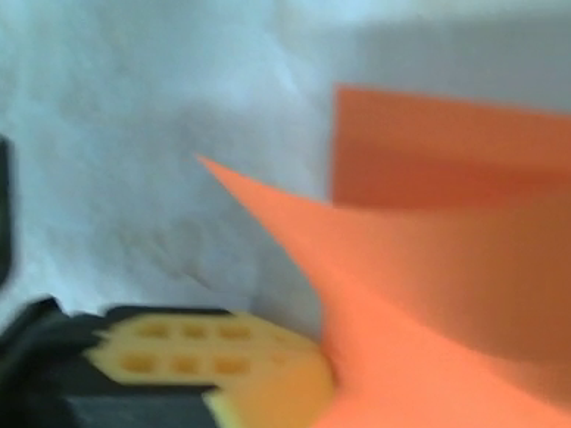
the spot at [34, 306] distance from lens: 0.198 m.
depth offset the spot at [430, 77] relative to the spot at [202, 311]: -0.055 m.
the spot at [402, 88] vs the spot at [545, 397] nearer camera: The spot at [545, 397].
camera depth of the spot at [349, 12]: 0.149 m.
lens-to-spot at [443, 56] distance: 0.129 m.
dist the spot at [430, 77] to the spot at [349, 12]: 0.031 m.
